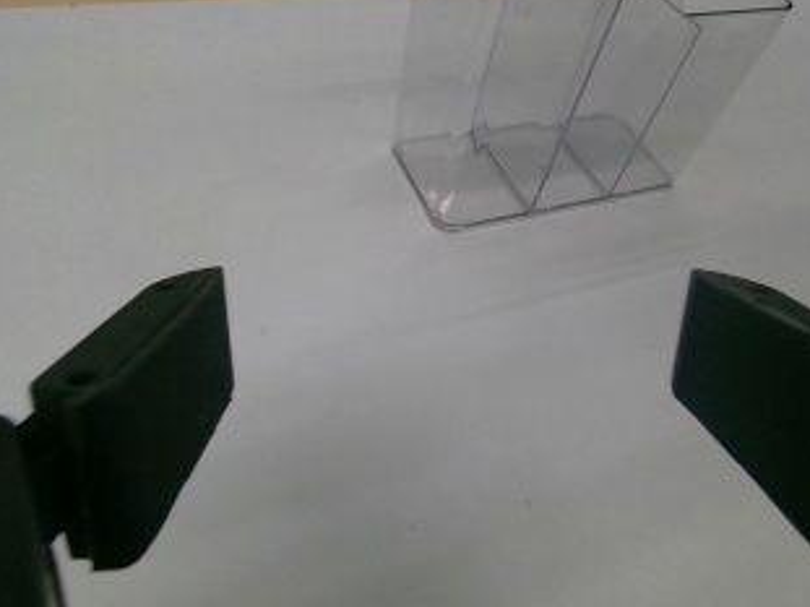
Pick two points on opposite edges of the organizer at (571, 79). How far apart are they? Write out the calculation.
Real size ≈ 13.2 cm
Edge pixels: (399, 105), (722, 105)
Size in the image = 722 − 399 = 323 px
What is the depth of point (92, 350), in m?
0.07
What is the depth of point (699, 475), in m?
0.18
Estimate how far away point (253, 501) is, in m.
0.16
